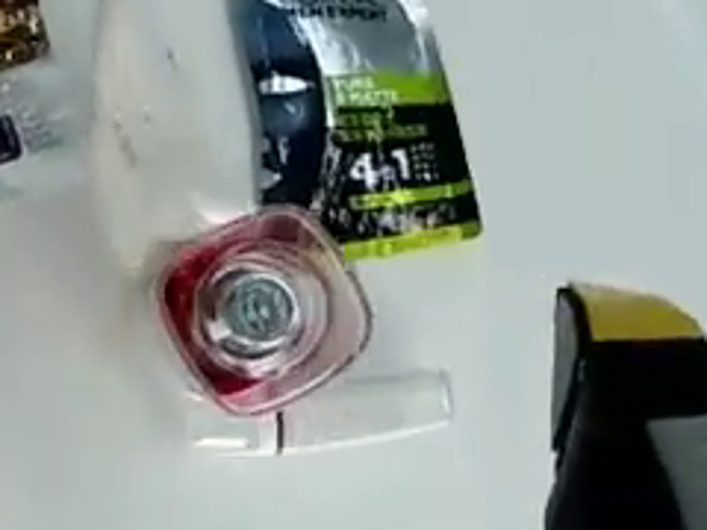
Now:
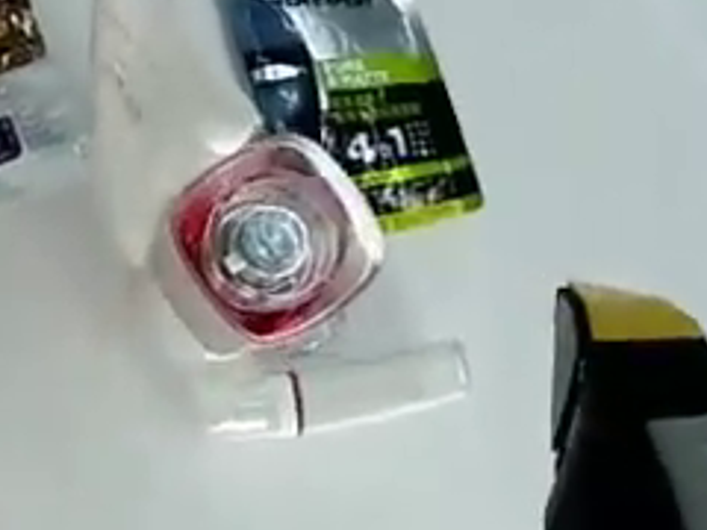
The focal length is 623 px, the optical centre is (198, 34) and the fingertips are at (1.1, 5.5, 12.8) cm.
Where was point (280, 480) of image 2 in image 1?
[268, 494]
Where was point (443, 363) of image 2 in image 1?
[428, 392]
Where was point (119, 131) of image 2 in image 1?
[115, 171]
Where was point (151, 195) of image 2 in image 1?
[146, 233]
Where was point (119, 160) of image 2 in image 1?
[116, 195]
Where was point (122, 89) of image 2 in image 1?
[119, 133]
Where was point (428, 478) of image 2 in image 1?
[407, 500]
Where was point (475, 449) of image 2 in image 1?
[464, 468]
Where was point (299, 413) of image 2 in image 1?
[279, 434]
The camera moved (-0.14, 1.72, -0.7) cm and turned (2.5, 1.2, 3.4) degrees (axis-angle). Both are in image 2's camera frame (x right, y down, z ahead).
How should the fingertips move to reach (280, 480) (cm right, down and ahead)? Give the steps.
In image 1: (268, 494)
Lens distortion: too large to triangulate
Depth by eye ≈ 21.8 cm
Right of the camera ≈ 3.6 cm
Down from the camera ≈ 19.4 cm
Offset = (right, down, depth) - fingertips = (3.6, 19.4, 21.8) - (1.1, 5.5, 12.8) = (2.5, 13.9, 9.0) cm
Is that point where the fingertips would close? no
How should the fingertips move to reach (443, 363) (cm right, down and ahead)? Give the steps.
In image 1: (428, 392)
Lens distortion: too large to triangulate
Depth by eye ≈ 22.7 cm
Right of the camera ≈ 10.6 cm
Down from the camera ≈ 14.3 cm
Offset = (right, down, depth) - fingertips = (10.6, 14.3, 22.7) - (1.1, 5.5, 12.8) = (9.5, 8.8, 9.9) cm
Is that point where the fingertips would close? no
